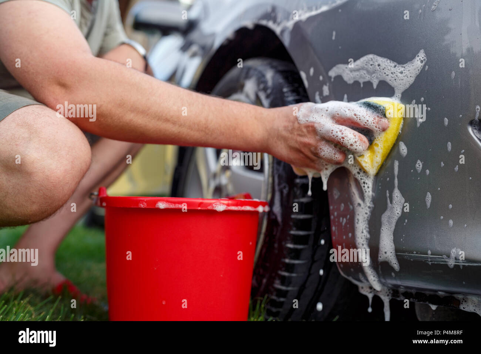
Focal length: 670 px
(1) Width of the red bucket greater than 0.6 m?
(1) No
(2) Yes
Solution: 1
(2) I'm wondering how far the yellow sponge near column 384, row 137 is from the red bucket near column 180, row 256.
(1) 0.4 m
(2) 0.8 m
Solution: 1
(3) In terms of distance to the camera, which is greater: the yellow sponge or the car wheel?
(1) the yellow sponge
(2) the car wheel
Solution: 2
